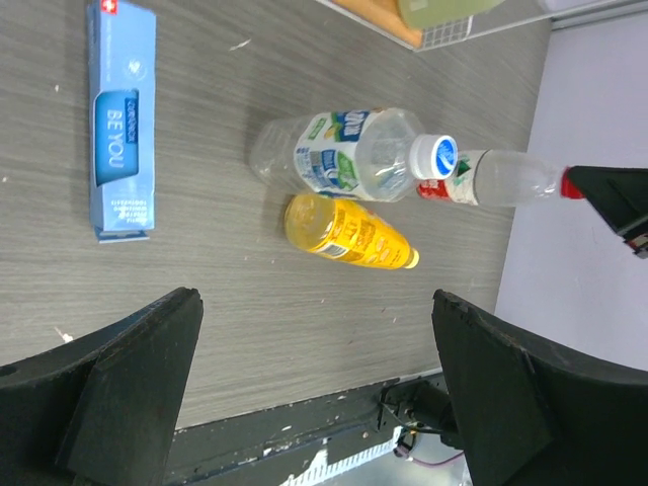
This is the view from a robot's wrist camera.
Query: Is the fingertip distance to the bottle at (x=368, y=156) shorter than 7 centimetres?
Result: no
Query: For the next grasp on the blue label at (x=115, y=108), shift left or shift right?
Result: left
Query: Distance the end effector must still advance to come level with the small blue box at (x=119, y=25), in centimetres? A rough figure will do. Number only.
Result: 21
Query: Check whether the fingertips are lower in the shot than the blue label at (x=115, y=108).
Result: yes
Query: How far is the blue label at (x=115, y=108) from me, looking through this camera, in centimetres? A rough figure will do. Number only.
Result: 28
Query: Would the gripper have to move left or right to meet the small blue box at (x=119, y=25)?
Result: left
